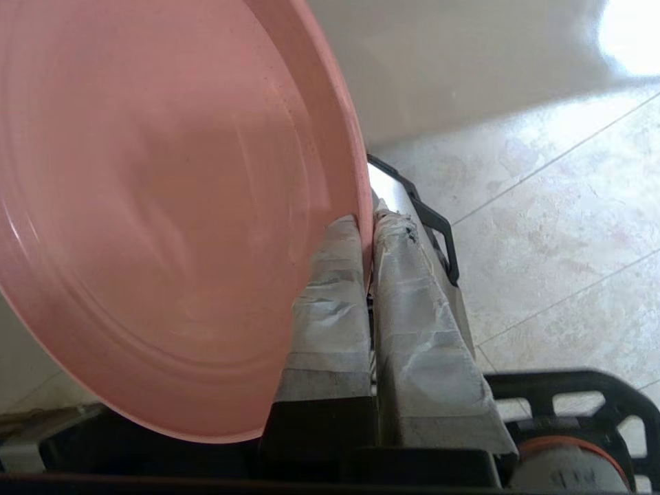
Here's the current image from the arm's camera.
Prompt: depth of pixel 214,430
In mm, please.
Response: I'd say 173 mm.

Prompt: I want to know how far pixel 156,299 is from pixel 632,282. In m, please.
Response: Around 1.140 m, point to point.

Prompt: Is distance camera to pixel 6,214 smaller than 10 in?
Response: yes

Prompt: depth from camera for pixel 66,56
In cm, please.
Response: That's 17.1 cm.

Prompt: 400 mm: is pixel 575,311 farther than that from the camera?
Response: yes

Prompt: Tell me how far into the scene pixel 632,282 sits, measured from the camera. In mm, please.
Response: That's 1023 mm.

